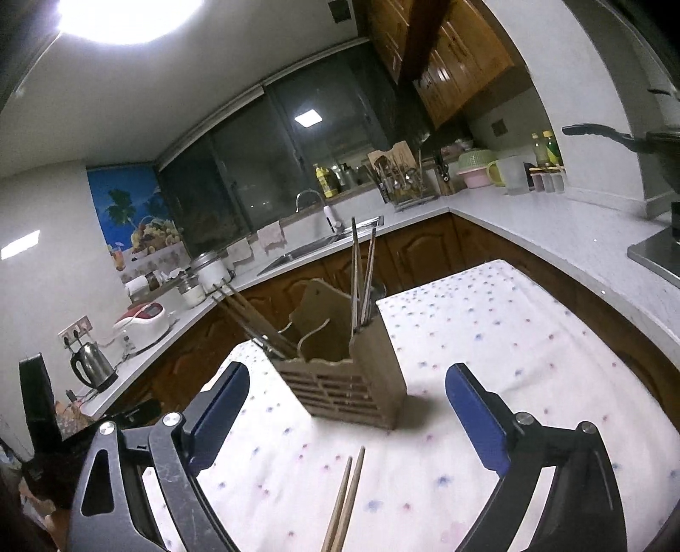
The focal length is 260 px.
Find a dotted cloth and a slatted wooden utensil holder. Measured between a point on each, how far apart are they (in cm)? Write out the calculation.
Dotted cloth: at (272, 482), depth ≈ 26.0 cm
Slatted wooden utensil holder: at (343, 376), depth ≈ 26.9 cm
Gap in the image plane ≈ 17.9 cm
Depth gap = 26.9 - 26.0 = 0.9 cm
Total distance = sqrt(gap in the image plane^2 + depth gap^2) = sqrt(17.9^2 + 0.9^2) = 17.9 cm
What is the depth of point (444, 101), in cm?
111.5
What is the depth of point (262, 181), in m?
1.969
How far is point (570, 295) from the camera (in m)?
0.347
